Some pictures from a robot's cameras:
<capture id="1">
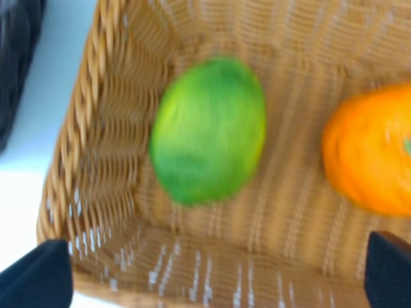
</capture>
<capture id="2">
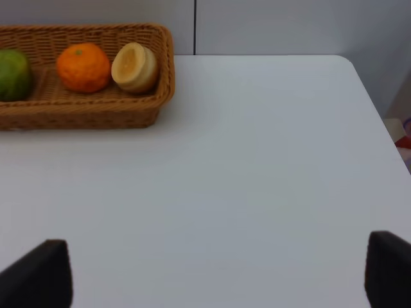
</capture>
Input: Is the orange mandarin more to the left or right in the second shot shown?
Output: Left.
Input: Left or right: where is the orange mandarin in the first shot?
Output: Right.
